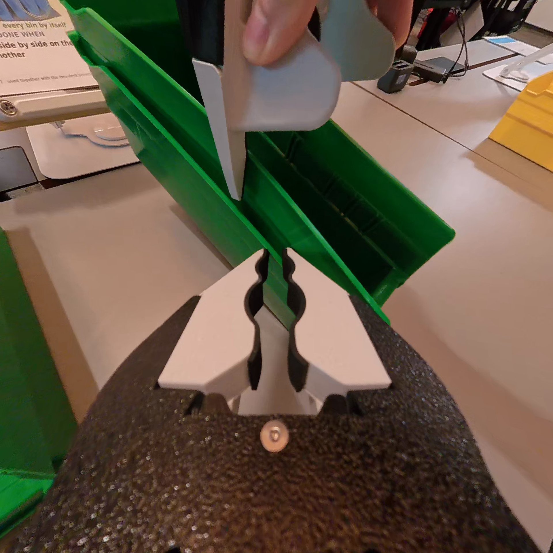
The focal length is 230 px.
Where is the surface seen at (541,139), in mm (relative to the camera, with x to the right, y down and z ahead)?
(536, -277, 469)

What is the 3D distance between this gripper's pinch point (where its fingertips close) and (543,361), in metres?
0.33

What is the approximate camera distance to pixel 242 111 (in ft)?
0.34

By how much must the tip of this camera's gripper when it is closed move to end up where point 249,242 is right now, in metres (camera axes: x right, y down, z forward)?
(-0.019, -0.009, 0.007)

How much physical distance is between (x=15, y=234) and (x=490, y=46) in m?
1.67

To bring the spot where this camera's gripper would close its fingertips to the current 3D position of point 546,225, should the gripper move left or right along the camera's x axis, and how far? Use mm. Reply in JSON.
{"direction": "right", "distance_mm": 444}

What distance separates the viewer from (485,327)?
0.878 feet

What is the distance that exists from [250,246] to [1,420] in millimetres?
159

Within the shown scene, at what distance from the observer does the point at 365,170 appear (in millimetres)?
174

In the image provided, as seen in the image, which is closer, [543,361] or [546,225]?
[543,361]

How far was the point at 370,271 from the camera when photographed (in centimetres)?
21.3

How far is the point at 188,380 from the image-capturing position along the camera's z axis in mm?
65

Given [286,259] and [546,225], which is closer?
[286,259]

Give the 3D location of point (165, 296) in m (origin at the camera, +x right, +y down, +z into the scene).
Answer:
(-0.118, 0.021, 0.245)

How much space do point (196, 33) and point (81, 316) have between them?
0.25m

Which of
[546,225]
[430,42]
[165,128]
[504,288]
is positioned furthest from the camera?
[430,42]

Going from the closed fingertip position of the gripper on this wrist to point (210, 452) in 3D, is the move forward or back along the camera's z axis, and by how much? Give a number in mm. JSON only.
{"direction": "back", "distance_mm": 105}

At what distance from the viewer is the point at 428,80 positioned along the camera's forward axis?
0.68 m

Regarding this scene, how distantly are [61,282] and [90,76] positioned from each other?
0.21 m

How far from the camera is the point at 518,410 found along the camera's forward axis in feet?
0.73

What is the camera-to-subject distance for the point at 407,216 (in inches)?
6.68

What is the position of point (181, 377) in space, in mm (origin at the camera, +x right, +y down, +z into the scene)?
(-27, 29, 65)

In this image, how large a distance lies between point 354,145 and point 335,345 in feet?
0.52

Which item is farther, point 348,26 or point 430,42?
point 430,42

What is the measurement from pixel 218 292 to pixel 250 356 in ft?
0.12

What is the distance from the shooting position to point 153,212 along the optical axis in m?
0.30

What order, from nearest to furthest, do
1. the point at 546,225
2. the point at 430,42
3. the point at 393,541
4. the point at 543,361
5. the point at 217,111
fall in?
1. the point at 393,541
2. the point at 217,111
3. the point at 543,361
4. the point at 546,225
5. the point at 430,42
